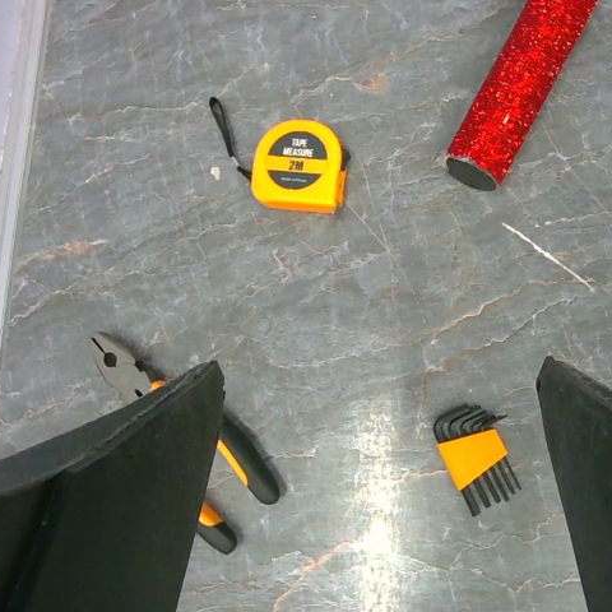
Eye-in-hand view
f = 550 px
Input: To line up the gripper with the yellow tape measure, which way, left or right, should the gripper be moved in the camera's view?
Output: left
Input: Say the red glittery cylinder near <550, 24> is blown leftward. Does it drift toward the middle or the edge of the image?
Output: the middle
Input: Which side of the photo is the red glittery cylinder near <550, 24> on, left or right?
Output: right
Input: Of the gripper's right or left sides in the wrist camera view, which one lacks the yellow tape measure?
Output: right
Input: Tearing strips off a print of this image starting at its top, which of the red glittery cylinder near <550, 24> or the yellow tape measure is torn away first?
Output: the red glittery cylinder
